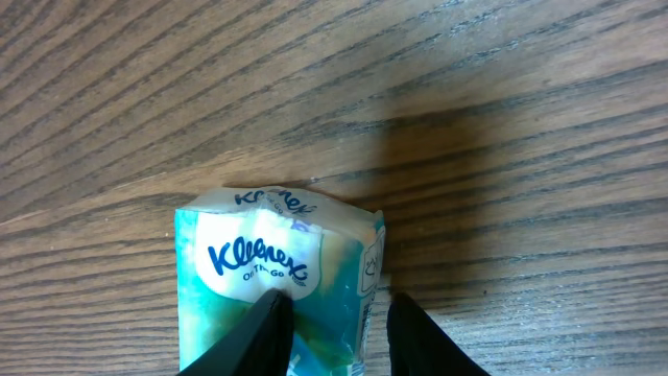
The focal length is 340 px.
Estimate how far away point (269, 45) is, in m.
0.09
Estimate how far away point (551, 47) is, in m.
0.08
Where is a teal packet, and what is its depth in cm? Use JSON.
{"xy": [267, 238], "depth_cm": 8.4}
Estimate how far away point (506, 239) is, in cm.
8.9
